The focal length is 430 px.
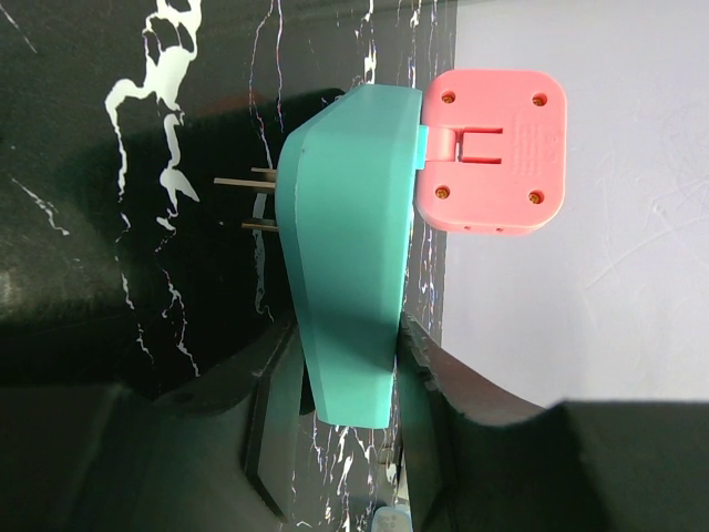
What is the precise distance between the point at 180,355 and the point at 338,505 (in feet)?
0.52

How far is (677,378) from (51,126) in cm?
55.9

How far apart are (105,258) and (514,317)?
0.47 m

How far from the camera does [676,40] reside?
16.42 inches

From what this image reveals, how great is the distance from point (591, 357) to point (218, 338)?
467 mm

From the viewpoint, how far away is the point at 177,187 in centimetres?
10.9

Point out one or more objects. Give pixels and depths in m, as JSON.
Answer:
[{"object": "pink plug", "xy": [493, 150], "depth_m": 0.172}]

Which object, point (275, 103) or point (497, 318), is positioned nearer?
point (275, 103)

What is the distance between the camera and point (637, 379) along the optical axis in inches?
18.23

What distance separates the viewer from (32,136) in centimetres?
7.6

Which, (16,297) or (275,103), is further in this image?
(275,103)

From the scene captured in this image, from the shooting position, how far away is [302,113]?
0.539 feet

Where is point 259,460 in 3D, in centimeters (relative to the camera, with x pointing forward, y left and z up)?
(7.4, 1.7, -3.3)

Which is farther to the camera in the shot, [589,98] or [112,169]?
[589,98]

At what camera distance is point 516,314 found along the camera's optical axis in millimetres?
491

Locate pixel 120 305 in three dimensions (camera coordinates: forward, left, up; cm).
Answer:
(9.5, 5.2, -0.8)

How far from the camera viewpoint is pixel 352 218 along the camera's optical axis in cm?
10.1

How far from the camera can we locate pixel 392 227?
10.1 cm
